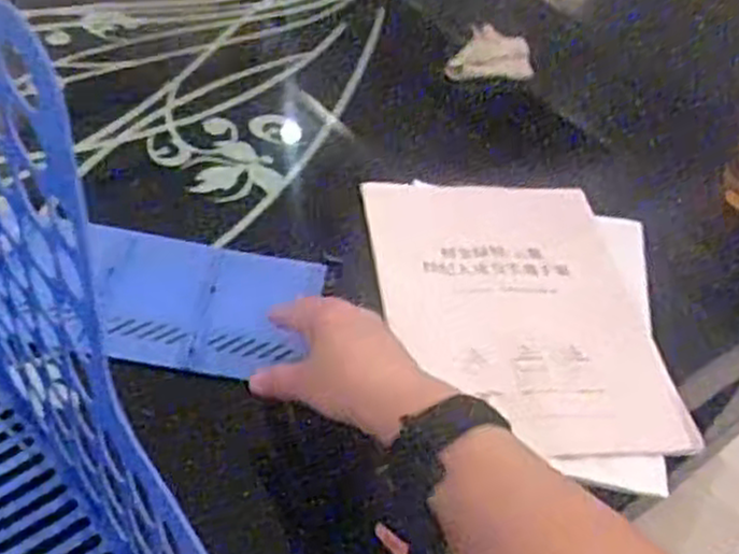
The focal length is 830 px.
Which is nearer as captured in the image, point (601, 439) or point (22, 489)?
point (22, 489)

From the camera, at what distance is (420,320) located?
63.6cm

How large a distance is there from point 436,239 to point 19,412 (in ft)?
1.144

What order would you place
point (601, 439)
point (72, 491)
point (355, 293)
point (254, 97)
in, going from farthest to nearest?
point (254, 97) > point (355, 293) > point (601, 439) > point (72, 491)

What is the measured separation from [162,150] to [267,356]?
0.254 meters

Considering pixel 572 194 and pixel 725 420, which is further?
pixel 725 420

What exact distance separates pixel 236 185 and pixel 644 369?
1.211 ft

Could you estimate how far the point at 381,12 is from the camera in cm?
96.1

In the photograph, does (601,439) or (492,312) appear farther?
(492,312)

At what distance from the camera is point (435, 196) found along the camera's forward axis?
730 millimetres

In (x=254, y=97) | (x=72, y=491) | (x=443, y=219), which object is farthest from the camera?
(x=254, y=97)

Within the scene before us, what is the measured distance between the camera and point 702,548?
102.5cm

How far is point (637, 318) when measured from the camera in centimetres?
65.6

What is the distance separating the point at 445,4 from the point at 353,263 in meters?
0.441

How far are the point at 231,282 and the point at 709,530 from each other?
0.714m

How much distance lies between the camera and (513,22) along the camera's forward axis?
3.119 ft

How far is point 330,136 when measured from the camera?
0.786 meters

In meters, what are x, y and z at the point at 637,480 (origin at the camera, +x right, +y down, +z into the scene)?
(0.179, 0.136, 0.560)

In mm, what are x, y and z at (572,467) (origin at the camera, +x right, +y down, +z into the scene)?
(138, 129, 568)

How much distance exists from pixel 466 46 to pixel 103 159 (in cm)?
41.0

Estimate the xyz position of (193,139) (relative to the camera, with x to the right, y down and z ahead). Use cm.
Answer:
(-16.2, -12.6, 76.4)

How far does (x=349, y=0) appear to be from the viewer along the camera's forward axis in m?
0.975

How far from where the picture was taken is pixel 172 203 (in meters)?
0.703
